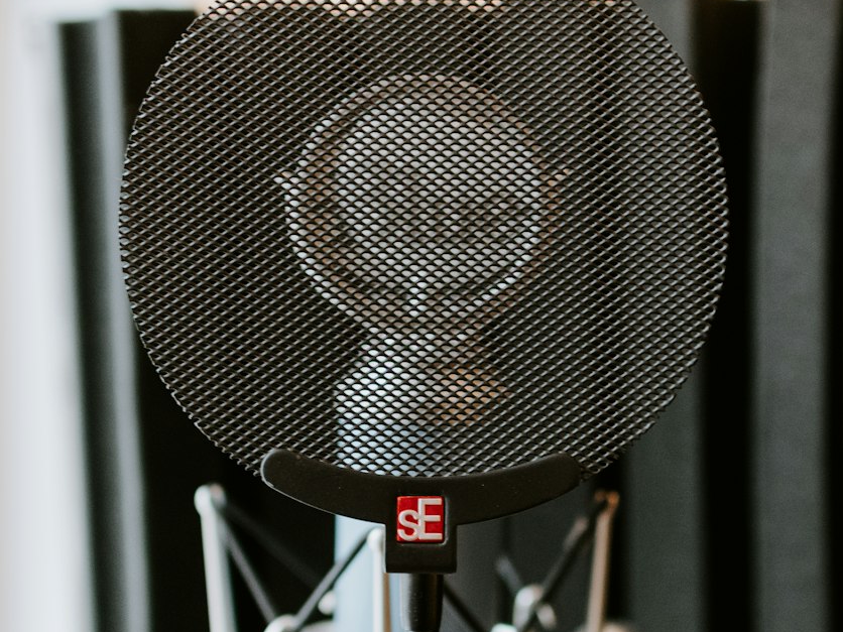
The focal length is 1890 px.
Query: How long is the curved black bracket at its longest point? Tell me briefly.
Result: Looks like 7.4cm.
Query: what is distance of the curved black bracket to the camera
Tell me briefly.
Result: About 44.9cm from the camera.
